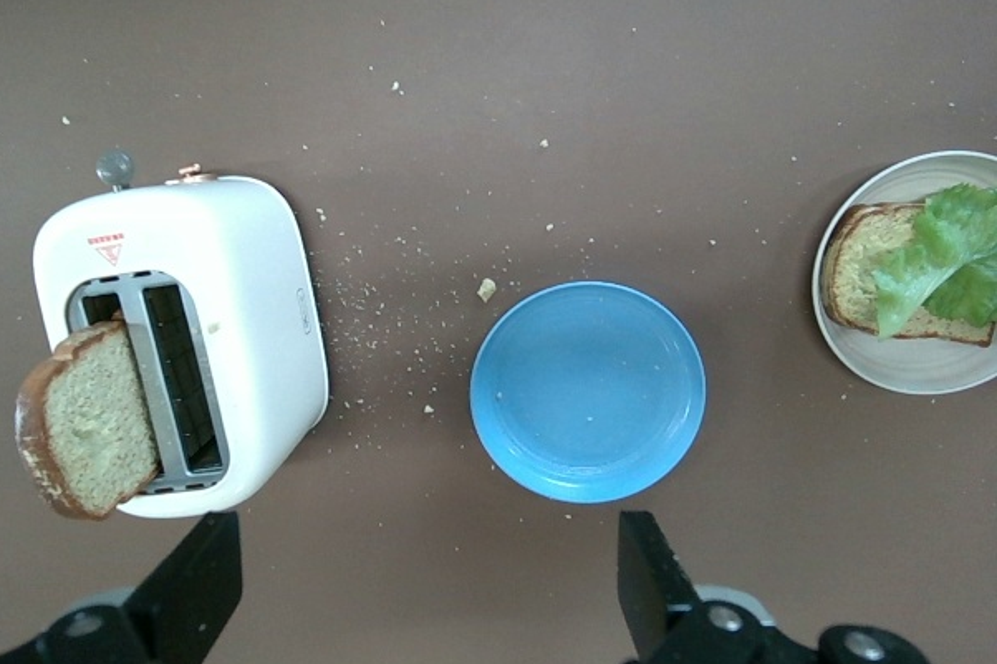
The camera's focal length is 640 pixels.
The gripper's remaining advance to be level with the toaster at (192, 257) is 0.239 metres.
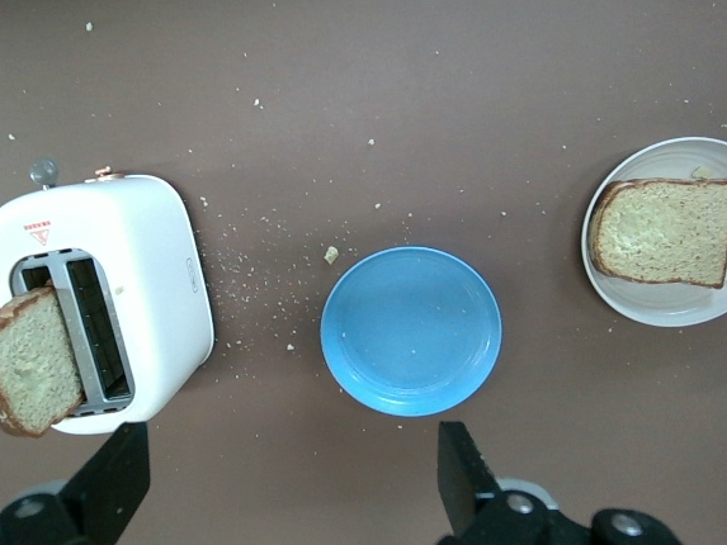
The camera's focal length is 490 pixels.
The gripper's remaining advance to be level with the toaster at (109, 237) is 0.246 metres.
